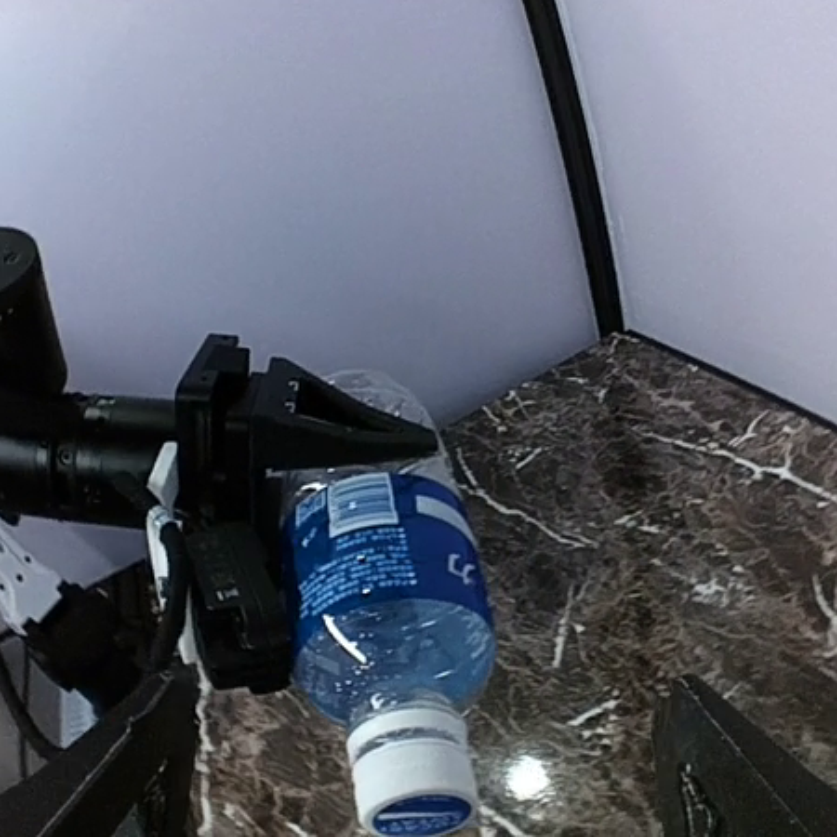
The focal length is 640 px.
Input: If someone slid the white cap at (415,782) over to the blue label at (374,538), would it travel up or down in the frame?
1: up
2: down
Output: 1
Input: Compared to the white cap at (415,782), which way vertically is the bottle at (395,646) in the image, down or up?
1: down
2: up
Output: 2
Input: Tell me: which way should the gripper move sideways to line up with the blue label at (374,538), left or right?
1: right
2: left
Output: 2
